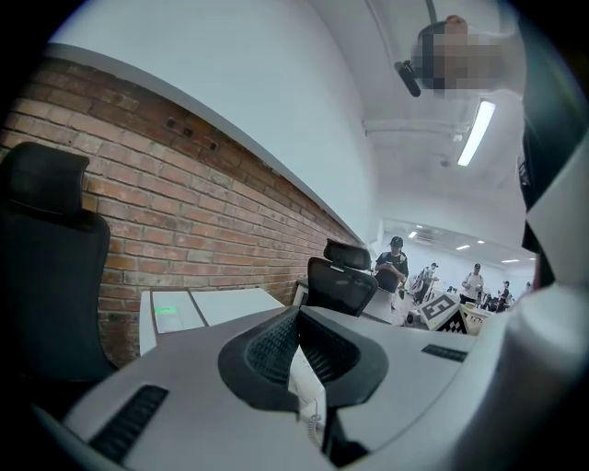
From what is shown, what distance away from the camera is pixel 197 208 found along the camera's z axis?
1.628 ft

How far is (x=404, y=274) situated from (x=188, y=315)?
2.305 metres

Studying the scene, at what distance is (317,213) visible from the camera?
1.249 metres

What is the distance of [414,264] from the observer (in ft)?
15.456

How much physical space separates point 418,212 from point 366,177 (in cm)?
159.9

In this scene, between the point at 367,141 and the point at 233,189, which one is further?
the point at 367,141

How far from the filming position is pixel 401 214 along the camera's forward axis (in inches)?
100.78

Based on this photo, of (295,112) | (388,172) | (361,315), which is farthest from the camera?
(388,172)

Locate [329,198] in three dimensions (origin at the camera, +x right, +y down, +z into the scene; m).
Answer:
(0.258, -0.303, 1.067)

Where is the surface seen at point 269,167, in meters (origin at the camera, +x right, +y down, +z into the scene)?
(-0.155, -0.390, 0.735)

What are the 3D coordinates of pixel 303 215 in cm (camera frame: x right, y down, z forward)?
(5.3, -16.3, 108.6)

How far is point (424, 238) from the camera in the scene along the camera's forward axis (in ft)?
15.117

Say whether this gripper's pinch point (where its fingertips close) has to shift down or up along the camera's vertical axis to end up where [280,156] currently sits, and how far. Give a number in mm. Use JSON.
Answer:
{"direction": "up", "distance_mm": 431}

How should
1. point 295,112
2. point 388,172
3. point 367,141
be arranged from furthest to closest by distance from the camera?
point 388,172
point 367,141
point 295,112

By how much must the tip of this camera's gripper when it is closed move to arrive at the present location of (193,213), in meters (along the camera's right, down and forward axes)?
(-0.428, -0.145, 0.379)

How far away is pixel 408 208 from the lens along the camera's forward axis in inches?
98.17

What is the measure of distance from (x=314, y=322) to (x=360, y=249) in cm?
84.2

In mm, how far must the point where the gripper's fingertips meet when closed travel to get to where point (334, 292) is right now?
908

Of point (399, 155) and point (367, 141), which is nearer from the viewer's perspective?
point (367, 141)

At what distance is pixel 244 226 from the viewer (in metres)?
0.698

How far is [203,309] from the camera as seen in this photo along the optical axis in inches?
17.22

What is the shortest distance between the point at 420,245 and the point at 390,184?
12.996ft

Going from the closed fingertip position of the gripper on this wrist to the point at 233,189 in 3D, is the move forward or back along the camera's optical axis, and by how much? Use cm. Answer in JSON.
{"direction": "forward", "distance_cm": 49.7}

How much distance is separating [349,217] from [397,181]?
2298 mm

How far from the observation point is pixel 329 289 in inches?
36.67

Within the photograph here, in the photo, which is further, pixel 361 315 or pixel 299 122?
pixel 361 315

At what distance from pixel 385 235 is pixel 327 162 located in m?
6.206
